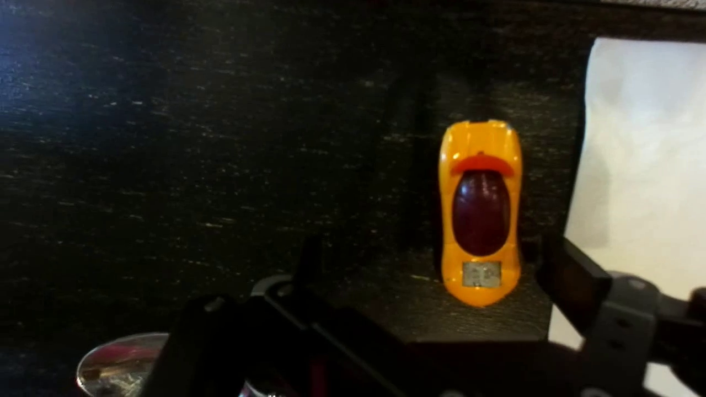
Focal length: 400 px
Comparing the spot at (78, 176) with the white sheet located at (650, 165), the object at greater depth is the spot at (78, 176).
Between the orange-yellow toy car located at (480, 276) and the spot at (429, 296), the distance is three centimetres.
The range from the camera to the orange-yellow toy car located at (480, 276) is fifteen centimetres.
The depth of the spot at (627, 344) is nine centimetres.
